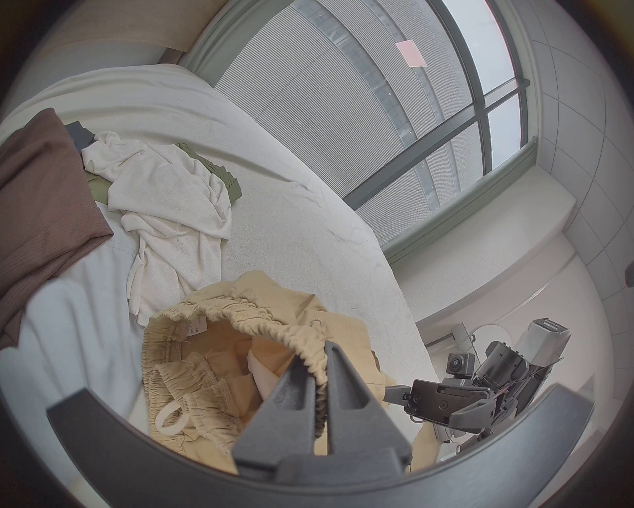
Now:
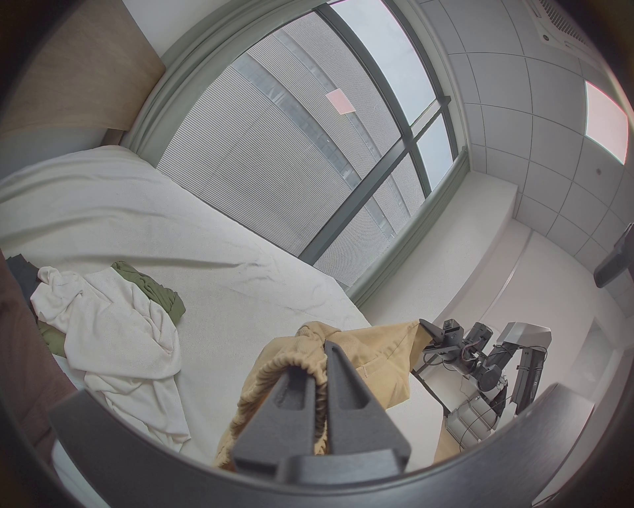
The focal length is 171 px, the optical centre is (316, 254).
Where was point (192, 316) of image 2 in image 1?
[245, 204]
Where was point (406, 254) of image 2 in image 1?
[446, 229]
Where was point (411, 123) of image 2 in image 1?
[486, 92]
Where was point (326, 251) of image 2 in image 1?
[367, 202]
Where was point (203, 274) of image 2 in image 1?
[258, 177]
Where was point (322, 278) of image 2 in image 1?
[362, 224]
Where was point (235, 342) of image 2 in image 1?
[282, 239]
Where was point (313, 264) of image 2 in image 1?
[354, 209]
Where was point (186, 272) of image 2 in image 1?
[243, 171]
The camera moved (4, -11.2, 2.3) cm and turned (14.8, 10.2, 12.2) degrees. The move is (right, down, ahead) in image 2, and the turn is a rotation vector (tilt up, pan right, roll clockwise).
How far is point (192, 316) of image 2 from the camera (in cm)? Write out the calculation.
In image 1: (245, 204)
Lens distortion: too large to triangulate
Depth ≈ 30.0 cm
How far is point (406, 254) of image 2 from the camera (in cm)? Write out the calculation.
In image 1: (446, 229)
Lens distortion: too large to triangulate
Depth ≈ 199.7 cm
